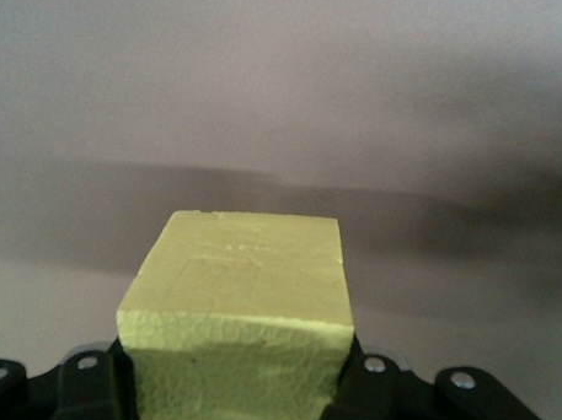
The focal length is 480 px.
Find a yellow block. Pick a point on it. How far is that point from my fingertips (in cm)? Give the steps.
Where the fingertips would meet: at (244, 336), depth ≈ 16.4 cm
Yellow block: at (236, 316), depth ≈ 11.4 cm
Forward = object depth - fingertip depth = 11.4 - 16.4 = -5.0 cm
Right of the fingertips ≈ 0.1 cm
Down from the fingertips ≈ -2.4 cm
Total distance = √(forward² + right² + down²) = √((-5.0)² + 0.1² + (-2.4)²) = 5.5 cm
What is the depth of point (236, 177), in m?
0.228
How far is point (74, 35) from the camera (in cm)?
20.5
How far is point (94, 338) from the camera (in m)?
0.274
